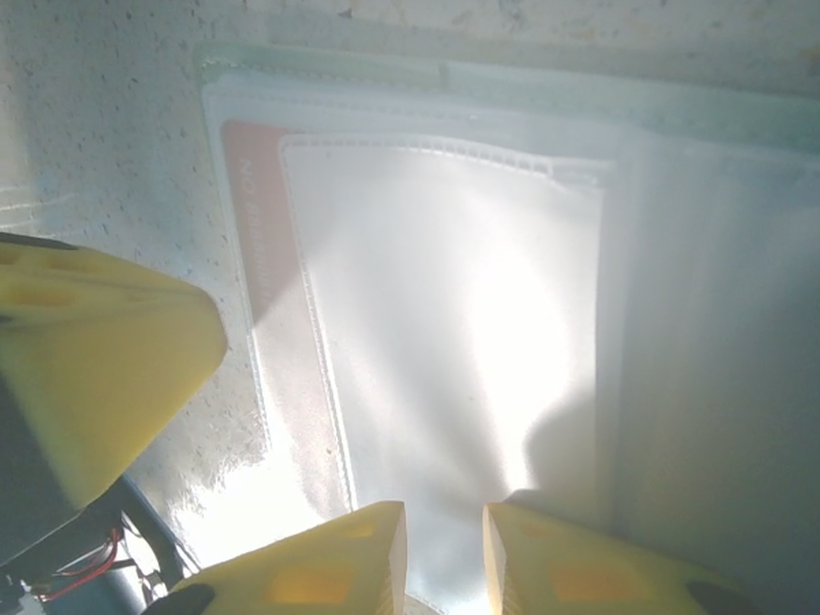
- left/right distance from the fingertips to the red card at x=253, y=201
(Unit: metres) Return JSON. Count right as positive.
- {"right_m": -0.039}
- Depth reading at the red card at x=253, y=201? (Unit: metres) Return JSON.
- {"value_m": 0.108}
